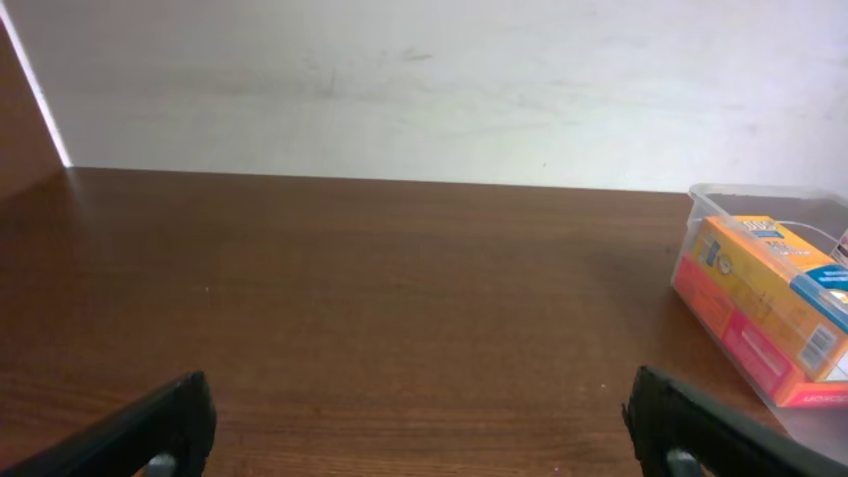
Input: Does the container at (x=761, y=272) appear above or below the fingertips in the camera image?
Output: Above
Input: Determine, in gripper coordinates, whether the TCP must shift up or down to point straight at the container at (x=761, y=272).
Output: Down
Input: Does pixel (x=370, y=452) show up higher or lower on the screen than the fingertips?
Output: Lower
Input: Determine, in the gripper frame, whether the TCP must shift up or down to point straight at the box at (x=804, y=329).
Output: Down
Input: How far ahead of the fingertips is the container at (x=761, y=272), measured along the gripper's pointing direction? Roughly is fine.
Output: Approximately 20 centimetres
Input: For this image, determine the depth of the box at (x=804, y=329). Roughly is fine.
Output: Approximately 27 centimetres
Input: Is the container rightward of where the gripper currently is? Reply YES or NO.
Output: YES
